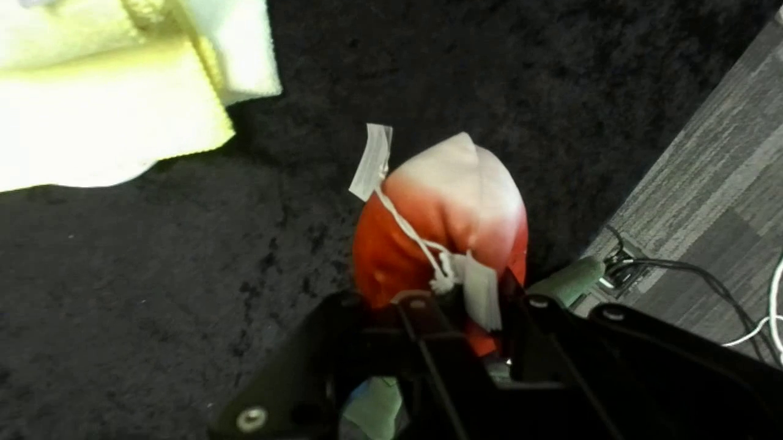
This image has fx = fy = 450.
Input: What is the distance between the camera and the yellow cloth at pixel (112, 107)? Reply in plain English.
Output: Looking through the camera, the yellow cloth at pixel (112, 107) is about 19 cm away.
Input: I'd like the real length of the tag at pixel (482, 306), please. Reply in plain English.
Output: The longest measurement of the tag at pixel (482, 306) is around 2 cm.
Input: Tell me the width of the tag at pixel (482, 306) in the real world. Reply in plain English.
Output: To fit around the tag at pixel (482, 306), the fingers should spread 1 cm.
